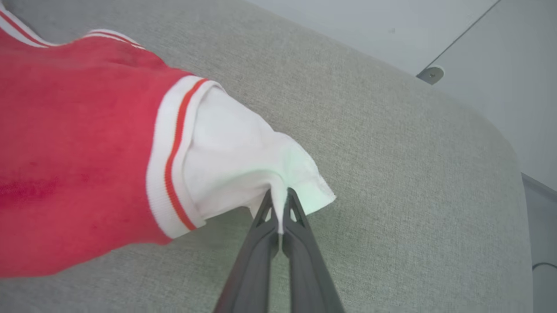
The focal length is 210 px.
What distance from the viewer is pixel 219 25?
0.220 m

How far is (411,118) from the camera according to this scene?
241mm

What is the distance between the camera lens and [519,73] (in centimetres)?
42.6

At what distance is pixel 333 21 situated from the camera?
393 mm

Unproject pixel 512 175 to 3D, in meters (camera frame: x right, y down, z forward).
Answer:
(0.300, 0.026, 0.265)

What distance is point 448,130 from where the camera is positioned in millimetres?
254

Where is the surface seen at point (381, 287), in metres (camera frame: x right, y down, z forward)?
(0.081, 0.103, 0.167)

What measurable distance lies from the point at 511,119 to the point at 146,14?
785mm

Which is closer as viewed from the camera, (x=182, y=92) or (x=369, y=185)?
(x=182, y=92)

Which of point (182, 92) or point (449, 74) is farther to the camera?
point (449, 74)

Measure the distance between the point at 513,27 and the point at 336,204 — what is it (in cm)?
49.8

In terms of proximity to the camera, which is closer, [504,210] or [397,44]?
[504,210]

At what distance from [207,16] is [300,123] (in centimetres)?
15.1

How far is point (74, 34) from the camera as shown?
176 millimetres

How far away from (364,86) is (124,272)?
0.879 feet

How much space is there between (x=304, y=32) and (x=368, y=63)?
0.282 feet

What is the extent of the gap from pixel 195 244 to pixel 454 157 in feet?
0.912

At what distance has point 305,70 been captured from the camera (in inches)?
8.85

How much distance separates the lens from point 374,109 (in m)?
0.230

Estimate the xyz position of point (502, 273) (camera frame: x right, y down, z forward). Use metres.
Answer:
(0.224, 0.118, 0.204)

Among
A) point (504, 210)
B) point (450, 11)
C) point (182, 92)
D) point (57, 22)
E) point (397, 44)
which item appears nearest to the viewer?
point (182, 92)

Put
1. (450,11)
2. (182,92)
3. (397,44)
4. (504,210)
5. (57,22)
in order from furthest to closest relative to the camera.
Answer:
(397,44), (450,11), (504,210), (57,22), (182,92)

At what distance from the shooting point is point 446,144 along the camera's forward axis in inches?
9.54
